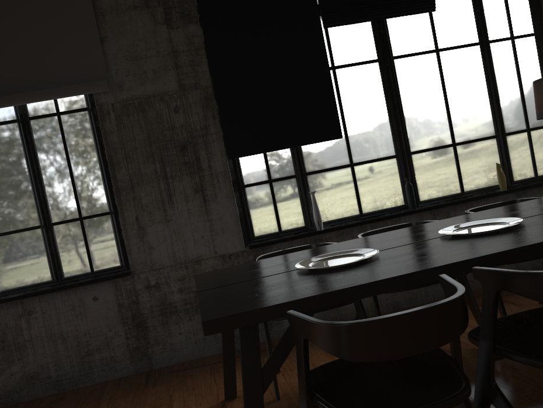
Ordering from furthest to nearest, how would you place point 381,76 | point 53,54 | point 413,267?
point 381,76
point 53,54
point 413,267

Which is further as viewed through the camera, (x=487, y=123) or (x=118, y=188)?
(x=487, y=123)

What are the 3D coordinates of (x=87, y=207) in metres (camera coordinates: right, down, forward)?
(-1.80, 0.03, 5.06)

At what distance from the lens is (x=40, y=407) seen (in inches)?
181

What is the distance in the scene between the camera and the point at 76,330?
195 inches

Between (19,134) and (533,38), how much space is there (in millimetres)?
5564

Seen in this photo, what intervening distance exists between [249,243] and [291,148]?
1.07m

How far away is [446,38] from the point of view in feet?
18.7

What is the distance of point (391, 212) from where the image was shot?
219 inches

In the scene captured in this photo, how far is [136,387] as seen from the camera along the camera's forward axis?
464 cm

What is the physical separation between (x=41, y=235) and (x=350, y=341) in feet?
13.0

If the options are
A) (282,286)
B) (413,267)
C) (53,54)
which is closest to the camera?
(413,267)

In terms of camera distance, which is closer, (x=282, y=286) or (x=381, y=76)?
(x=282, y=286)

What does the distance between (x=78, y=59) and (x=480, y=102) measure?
13.9ft

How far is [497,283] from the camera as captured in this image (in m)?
2.30

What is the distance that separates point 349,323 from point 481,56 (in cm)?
481

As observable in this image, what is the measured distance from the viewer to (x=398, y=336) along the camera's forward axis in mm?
1924

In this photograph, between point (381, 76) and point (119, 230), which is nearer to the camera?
point (119, 230)

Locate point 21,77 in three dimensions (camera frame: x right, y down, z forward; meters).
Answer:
(-2.33, -1.18, 4.82)

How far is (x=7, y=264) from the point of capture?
4.94 metres

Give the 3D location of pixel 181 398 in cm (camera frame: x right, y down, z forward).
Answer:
(-73, 158, 417)

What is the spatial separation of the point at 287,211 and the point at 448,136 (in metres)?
1.96

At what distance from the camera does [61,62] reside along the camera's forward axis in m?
4.89
